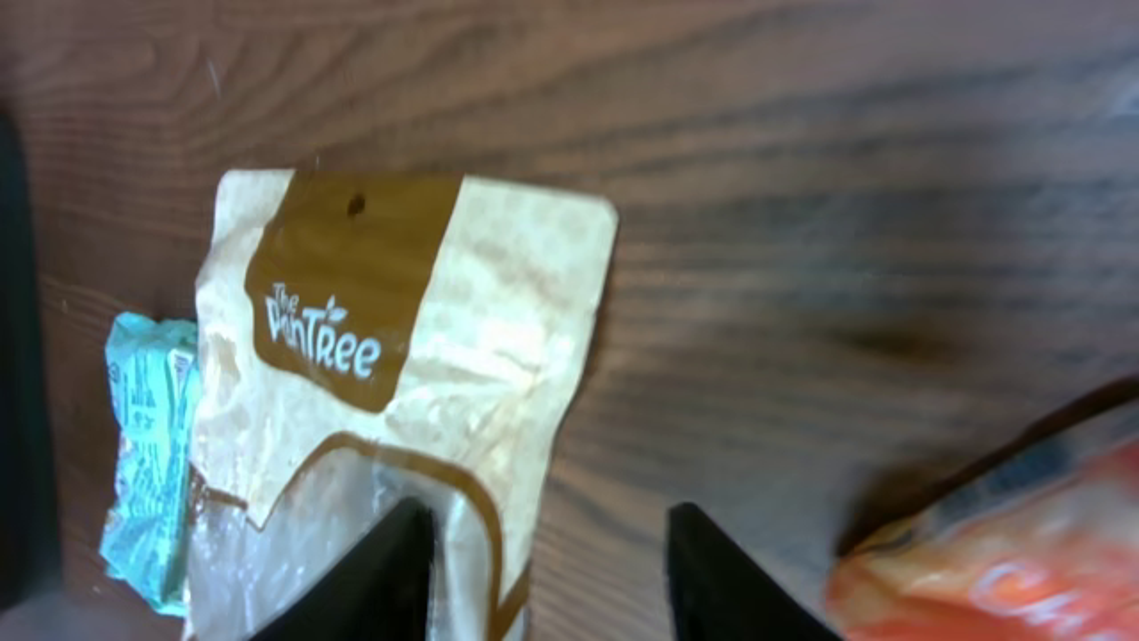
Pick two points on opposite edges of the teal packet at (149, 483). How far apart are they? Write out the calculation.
Real size ~ 12.1 cm
Opposite edges: (146, 600), (154, 320)
Size in the image = sqrt((154 - 146)**2 + (600 - 320)**2) = 280 px
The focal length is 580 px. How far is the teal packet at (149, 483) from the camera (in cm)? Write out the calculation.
Distance from the camera = focal length * real size / size in the image = 580 * 12.1 / 280 = 25.1 cm
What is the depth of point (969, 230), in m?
0.111
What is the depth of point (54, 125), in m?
0.309
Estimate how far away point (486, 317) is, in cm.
14.6
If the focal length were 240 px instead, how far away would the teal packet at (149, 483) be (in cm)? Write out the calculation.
Distance from the camera = focal length * real size / size in the image = 240 * 12.1 / 280 = 10.4 cm
